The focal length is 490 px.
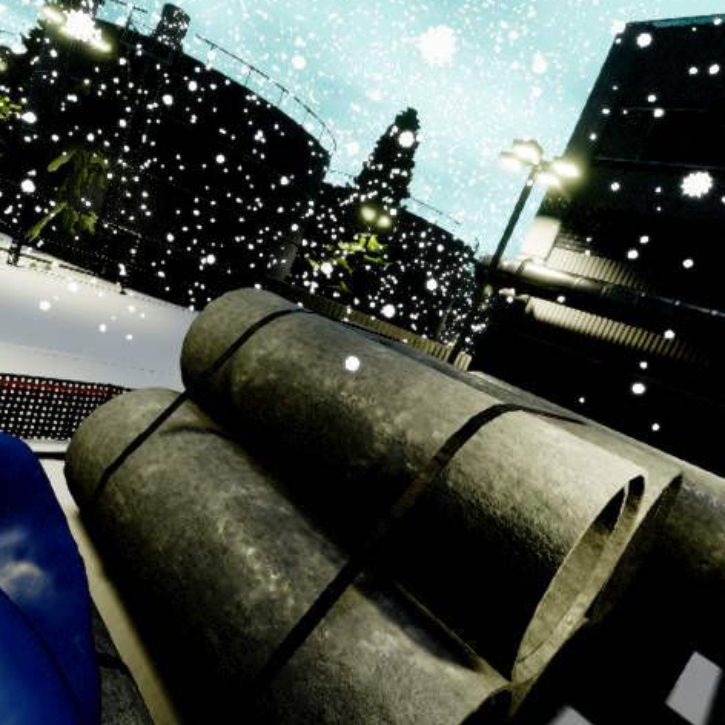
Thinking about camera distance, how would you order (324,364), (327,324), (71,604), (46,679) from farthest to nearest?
(327,324), (324,364), (71,604), (46,679)

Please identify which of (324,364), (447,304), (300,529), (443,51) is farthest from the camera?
(447,304)

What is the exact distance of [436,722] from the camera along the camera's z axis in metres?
3.09

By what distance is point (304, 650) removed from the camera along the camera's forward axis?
352 centimetres

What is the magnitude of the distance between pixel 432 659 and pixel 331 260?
109ft

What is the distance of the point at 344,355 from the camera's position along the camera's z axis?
212 inches

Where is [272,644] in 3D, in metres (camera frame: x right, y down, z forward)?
(-0.68, 2.13, 3.60)

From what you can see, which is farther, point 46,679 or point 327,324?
point 327,324

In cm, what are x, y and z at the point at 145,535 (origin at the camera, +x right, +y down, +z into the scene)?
(-216, 172, 472)

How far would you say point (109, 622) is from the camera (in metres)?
5.00

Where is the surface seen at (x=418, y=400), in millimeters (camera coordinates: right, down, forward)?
(524, 360, 4642)

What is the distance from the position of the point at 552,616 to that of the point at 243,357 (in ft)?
14.1

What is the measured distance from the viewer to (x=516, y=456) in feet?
12.9

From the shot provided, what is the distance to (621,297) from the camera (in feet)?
44.9

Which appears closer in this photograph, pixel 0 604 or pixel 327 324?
pixel 0 604

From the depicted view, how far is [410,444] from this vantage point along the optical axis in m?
4.31

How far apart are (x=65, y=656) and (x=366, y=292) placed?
37.3 metres

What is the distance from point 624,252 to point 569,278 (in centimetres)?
211

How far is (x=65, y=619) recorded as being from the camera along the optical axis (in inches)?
99.0

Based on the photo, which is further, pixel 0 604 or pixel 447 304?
pixel 447 304

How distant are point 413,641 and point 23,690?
8.74 feet

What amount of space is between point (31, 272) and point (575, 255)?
21582 mm

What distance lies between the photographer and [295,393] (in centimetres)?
524
